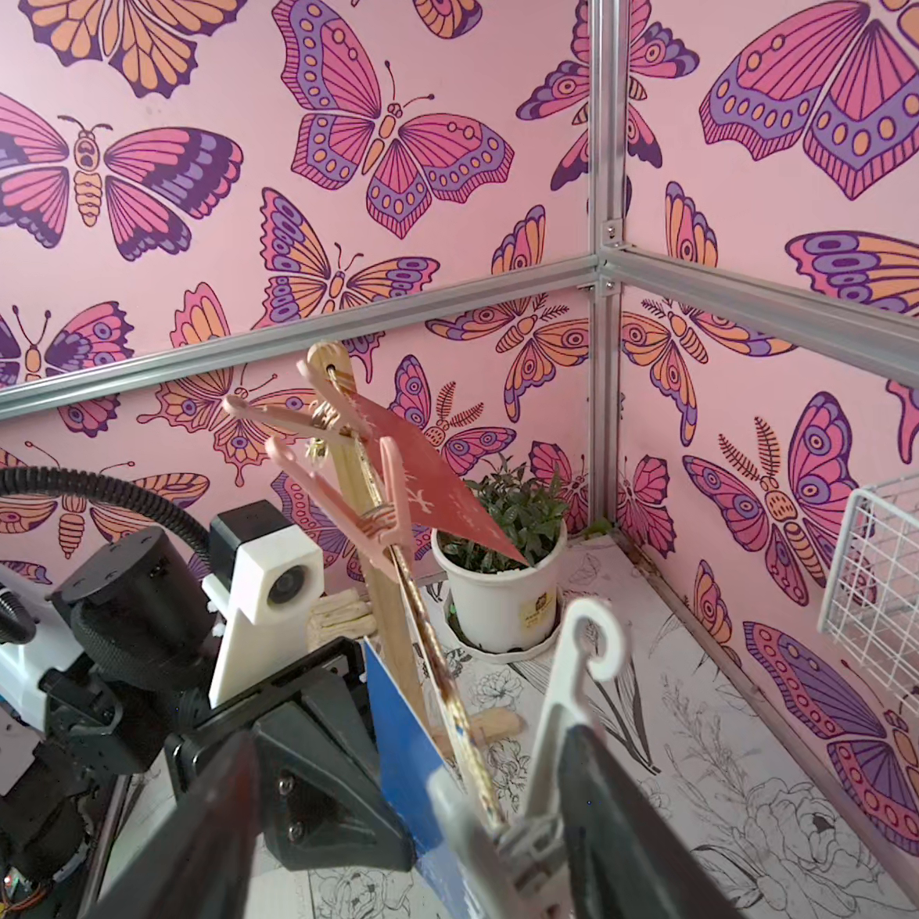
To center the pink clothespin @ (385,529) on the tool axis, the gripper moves 12 mm left and 32 mm down.
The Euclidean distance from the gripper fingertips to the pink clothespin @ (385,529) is 124 mm.
